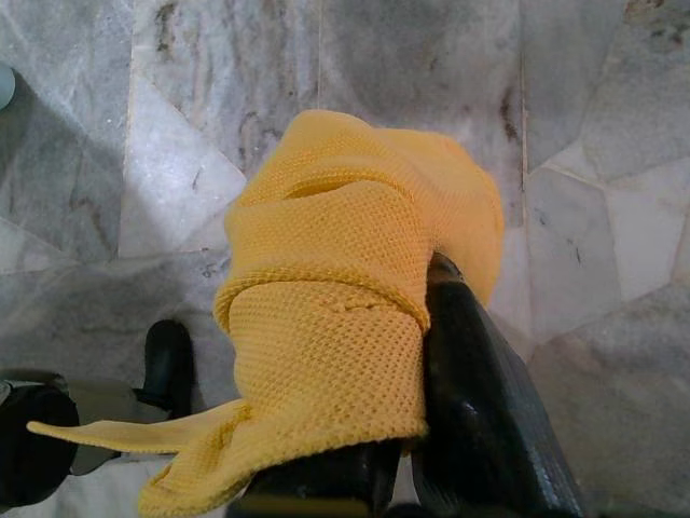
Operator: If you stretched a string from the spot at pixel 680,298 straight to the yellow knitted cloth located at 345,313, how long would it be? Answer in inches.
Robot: ~31.9 in
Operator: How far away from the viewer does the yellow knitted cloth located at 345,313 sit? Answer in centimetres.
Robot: ~5.8 cm
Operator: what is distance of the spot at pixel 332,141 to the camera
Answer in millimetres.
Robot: ~98 mm
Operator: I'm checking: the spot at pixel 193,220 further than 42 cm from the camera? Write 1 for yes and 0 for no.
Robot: 1
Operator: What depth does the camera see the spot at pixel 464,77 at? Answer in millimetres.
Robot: ~704 mm
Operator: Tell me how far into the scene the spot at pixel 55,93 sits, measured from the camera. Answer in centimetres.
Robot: ~74.2 cm
